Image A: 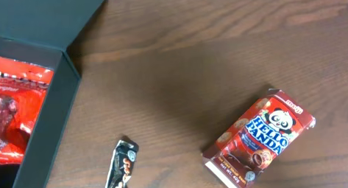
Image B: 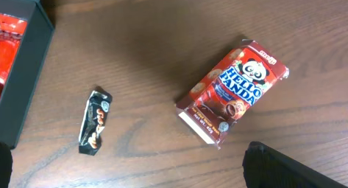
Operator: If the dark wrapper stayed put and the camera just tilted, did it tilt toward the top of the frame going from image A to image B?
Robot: no
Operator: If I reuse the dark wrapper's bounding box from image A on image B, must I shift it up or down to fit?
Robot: up
